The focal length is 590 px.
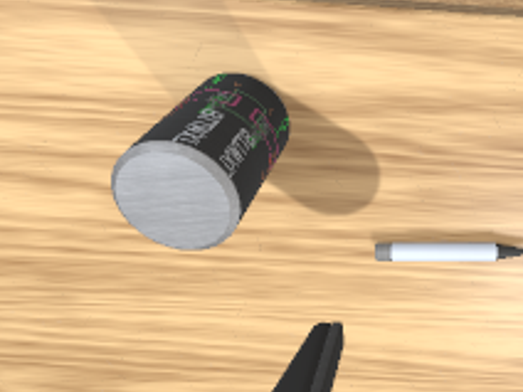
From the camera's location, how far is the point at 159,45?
442 millimetres

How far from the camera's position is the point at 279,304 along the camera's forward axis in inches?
20.63

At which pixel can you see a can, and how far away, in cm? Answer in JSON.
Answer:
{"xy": [203, 164], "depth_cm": 33.2}

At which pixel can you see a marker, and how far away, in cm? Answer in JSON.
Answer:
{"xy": [445, 253], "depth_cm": 43.9}

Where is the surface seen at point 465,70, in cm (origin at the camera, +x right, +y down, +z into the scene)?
(13.4, -8.5, 38.4)

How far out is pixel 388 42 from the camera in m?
0.393

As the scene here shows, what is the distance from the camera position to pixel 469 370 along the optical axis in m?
0.507

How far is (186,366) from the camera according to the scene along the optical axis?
0.588 metres

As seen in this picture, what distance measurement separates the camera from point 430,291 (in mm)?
477

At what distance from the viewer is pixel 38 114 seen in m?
0.494

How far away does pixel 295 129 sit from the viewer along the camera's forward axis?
0.442 m
